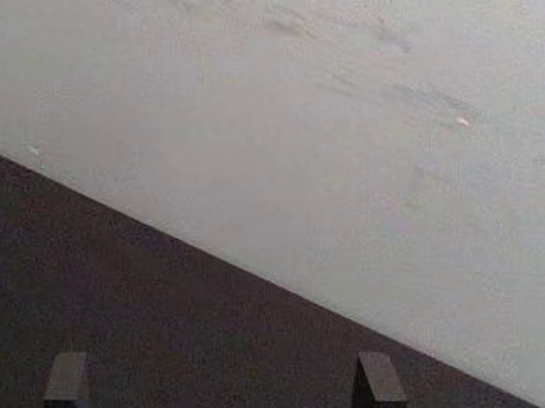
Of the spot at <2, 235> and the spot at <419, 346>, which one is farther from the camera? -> the spot at <419, 346>
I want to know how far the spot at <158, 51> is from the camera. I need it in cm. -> around 42.4 cm
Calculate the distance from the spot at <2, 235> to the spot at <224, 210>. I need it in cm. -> around 14.8 cm
